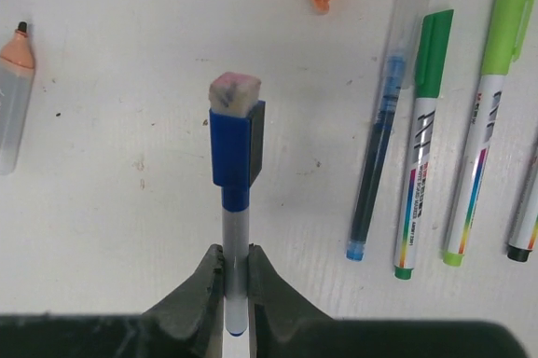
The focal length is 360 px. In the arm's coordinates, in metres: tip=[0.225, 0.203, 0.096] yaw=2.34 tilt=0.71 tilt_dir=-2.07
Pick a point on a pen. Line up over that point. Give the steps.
Pen: pixel (437, 23)
Where the gripper would land: (270, 213)
Error right in the picture ≈ 0.083 m
Error up in the picture ≈ 0.101 m
Picture right, in the arm's axes = (cos(yaw), sin(yaw)) = (cos(2.34), sin(2.34)) = (-0.696, 0.718)
Picture up, in the arm's axes = (-sin(yaw), cos(yaw)) = (-0.718, -0.696)
Move = error right × picture right + error up × picture up = 0.083 × (-0.696, 0.718) + 0.101 × (-0.718, -0.696) = (-0.130, -0.011) m
Target = tip + move = (0.225, 0.203) + (-0.130, -0.011) = (0.095, 0.192) m
Length of the move = √((-0.130)² + (-0.011)²) = 0.130 m
Lined up to begin with (within 0.02 m)? 0.130 ≥ 0.02, so no
